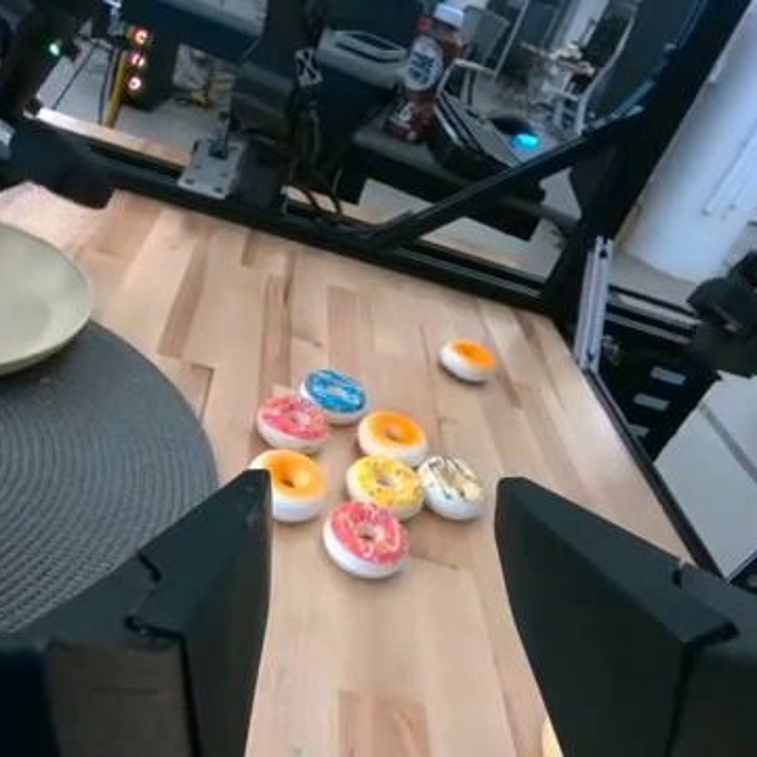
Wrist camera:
Input: If the robot turned its wrist camera as little as possible so that the round beige plate at x=5, y=312 ended up dead centre, would it turn left or right?
Output: left
Input: A graduated filter darkens the photo progressively toward its top edge. Which of the tiny donut at x=364, y=537 or the pink-frosted donut at x=291, y=419 gets darkened more?
Output: the pink-frosted donut
